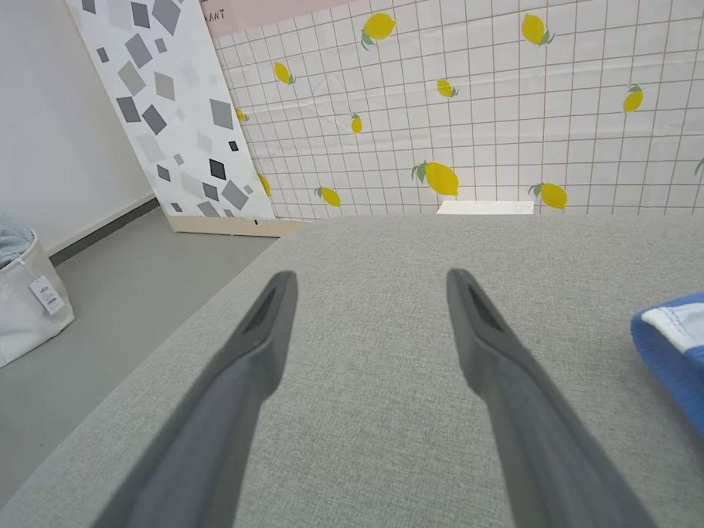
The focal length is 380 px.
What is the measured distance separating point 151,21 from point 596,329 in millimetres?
1296

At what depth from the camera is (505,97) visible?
801mm

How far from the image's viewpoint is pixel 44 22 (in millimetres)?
1392

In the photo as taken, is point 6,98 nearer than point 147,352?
No

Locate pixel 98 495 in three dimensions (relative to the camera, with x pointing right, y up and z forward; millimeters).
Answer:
(-168, -154, 247)

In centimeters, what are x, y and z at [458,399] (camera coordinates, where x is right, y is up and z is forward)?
(6.6, -8.4, 23.7)

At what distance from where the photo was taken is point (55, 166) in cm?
151.5

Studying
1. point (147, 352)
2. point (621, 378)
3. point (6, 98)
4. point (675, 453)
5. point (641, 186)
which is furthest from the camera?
point (6, 98)

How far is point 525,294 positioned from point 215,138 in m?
1.142

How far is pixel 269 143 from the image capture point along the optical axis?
1.123m

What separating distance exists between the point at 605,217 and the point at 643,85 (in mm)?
520

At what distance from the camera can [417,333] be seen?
291mm

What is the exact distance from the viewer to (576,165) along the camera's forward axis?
0.818m

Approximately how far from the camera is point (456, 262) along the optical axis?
0.361m

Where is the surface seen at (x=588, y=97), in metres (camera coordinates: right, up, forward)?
(0.472, 0.333, 0.740)

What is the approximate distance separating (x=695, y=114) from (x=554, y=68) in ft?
0.892

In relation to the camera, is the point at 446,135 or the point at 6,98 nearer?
the point at 446,135

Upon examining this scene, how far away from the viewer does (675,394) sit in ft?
0.635

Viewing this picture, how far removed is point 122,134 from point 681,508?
6.858 ft

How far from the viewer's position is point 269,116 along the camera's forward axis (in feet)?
3.505

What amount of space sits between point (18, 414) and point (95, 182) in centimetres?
112.9

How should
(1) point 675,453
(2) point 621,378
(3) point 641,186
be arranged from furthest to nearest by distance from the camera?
(3) point 641,186
(2) point 621,378
(1) point 675,453
